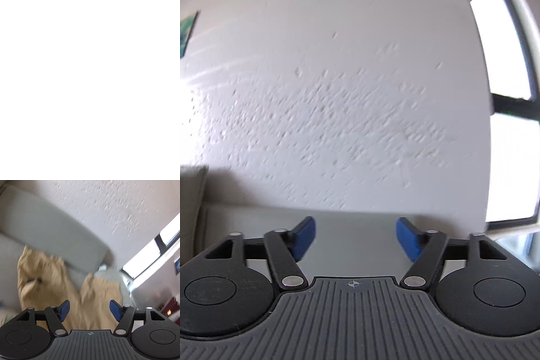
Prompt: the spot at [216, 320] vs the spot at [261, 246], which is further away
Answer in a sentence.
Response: Out of the spot at [216, 320] and the spot at [261, 246], the one further from the camera is the spot at [261, 246].

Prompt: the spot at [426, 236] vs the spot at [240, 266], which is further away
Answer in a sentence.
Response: Out of the spot at [426, 236] and the spot at [240, 266], the one further from the camera is the spot at [426, 236].

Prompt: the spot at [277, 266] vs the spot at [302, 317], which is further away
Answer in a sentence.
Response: Out of the spot at [277, 266] and the spot at [302, 317], the one further from the camera is the spot at [277, 266].

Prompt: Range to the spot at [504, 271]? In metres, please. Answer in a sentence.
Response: The distance from the camera to the spot at [504, 271] comes out to 0.056 meters.

